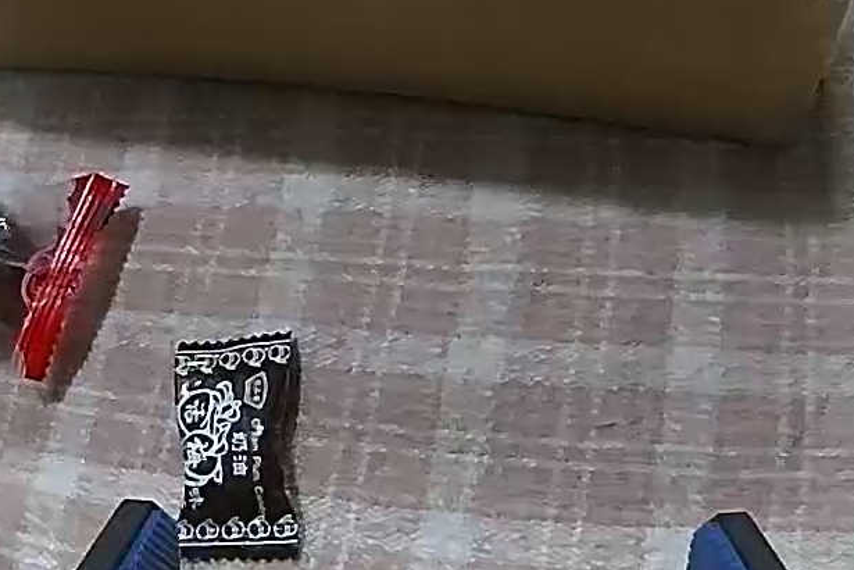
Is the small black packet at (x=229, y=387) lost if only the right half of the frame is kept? Yes
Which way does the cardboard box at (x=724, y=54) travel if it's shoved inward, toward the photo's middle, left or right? Left
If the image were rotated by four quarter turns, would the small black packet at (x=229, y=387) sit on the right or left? Left
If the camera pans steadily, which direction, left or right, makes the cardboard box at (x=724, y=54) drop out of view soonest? Left
